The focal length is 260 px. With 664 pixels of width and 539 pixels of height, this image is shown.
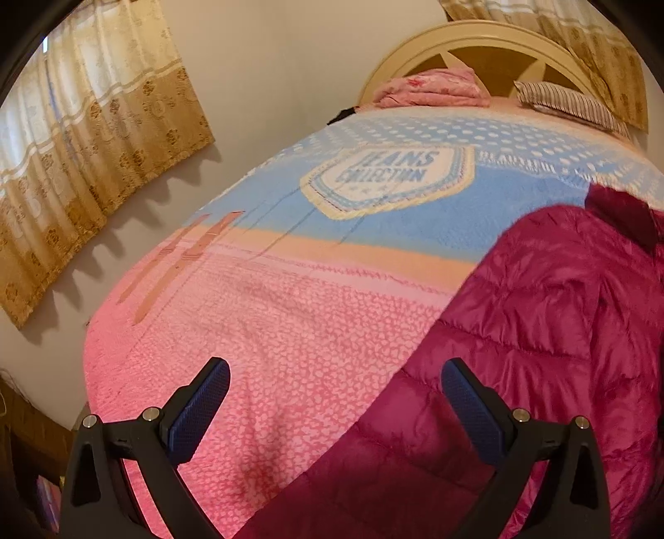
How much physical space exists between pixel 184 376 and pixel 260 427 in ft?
0.339

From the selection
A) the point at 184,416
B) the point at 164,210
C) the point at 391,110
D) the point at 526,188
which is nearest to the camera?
the point at 184,416

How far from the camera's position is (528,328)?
0.398ft

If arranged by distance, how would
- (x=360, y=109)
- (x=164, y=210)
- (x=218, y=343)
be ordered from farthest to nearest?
1. (x=360, y=109)
2. (x=164, y=210)
3. (x=218, y=343)

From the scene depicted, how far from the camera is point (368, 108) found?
114.9 centimetres

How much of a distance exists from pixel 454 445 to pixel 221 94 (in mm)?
1766

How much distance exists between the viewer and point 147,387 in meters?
0.203

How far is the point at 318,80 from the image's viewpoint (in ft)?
4.856

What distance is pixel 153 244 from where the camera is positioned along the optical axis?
3.610 ft

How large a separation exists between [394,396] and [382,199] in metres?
0.274

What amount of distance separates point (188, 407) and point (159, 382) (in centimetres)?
19.9

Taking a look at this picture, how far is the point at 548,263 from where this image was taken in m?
0.137

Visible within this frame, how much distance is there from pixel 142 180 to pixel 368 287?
4.038 ft

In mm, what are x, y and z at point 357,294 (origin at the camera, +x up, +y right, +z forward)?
(-10, 21, 228)

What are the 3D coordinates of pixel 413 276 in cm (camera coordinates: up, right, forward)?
(0.7, 7.3, 22.6)

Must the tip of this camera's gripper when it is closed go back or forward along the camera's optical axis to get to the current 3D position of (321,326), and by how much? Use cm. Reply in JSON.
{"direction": "forward", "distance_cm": 8.2}

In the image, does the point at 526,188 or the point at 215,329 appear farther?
the point at 526,188

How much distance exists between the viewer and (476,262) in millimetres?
216

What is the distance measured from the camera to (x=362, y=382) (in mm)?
169

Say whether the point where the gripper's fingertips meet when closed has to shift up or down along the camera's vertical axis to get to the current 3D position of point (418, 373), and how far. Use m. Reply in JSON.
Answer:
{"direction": "down", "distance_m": 0.022}

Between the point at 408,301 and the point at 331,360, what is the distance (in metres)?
0.080

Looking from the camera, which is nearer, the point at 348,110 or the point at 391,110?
the point at 391,110

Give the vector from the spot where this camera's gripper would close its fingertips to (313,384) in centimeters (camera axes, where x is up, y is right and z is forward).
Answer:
(-3.8, -1.4, 4.4)

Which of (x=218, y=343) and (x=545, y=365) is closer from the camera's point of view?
(x=545, y=365)

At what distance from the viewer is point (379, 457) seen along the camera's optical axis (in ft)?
0.384

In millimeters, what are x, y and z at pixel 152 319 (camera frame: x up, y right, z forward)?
(-49, -248, 283)

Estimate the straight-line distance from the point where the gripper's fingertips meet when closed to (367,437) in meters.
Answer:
0.060
